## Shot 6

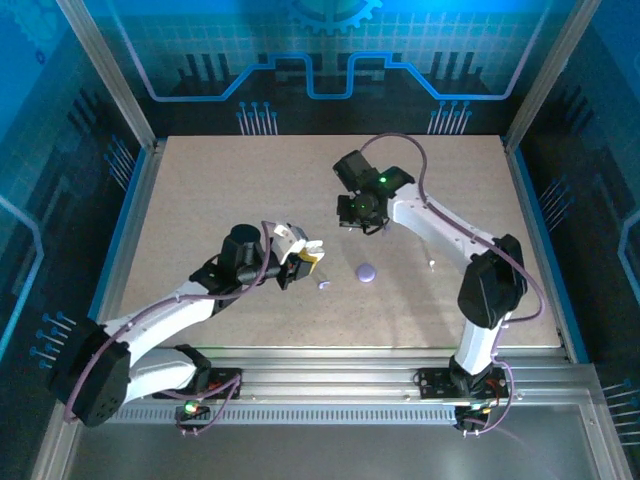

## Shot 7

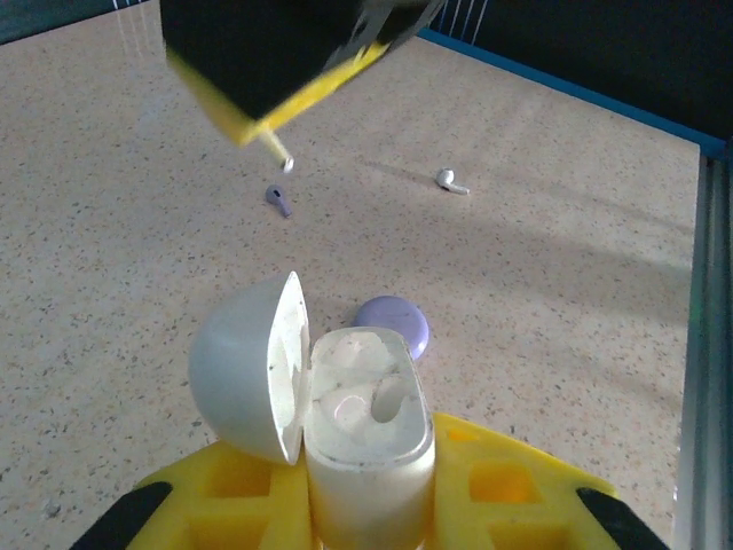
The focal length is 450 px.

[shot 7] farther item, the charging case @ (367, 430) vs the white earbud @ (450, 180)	The white earbud
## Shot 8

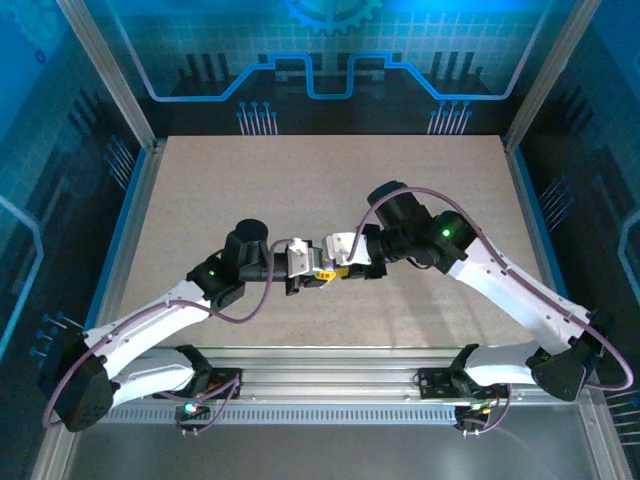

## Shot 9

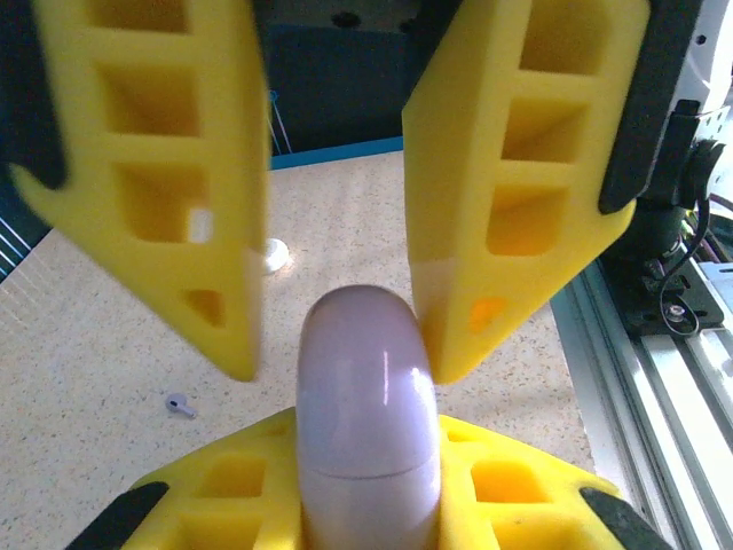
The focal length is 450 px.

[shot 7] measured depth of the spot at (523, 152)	47.2 centimeters
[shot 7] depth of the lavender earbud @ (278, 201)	35.8 centimeters
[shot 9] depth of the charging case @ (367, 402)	5.4 centimeters
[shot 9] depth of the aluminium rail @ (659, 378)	32.5 centimeters
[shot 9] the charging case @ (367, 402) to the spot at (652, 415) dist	33.0 centimeters
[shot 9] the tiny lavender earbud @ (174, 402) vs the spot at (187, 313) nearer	The spot at (187, 313)
